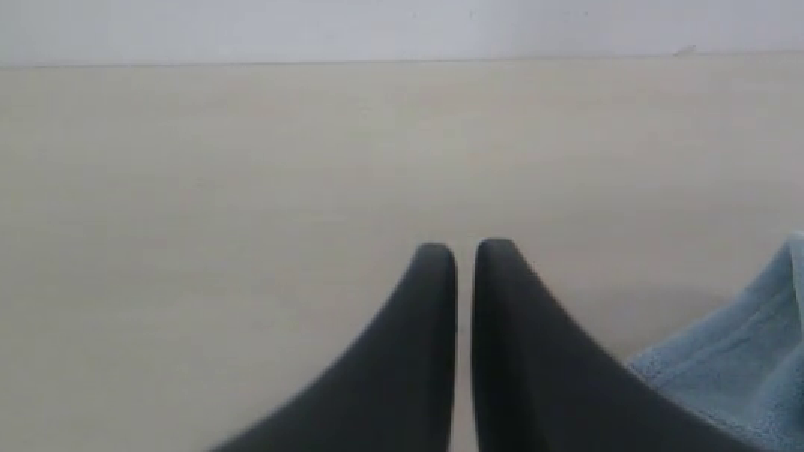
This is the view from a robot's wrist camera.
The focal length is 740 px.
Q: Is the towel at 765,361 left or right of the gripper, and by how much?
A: 15.1 centimetres to the right, roughly.
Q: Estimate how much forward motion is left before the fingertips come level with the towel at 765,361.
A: 21.3 centimetres in the pointing direction.
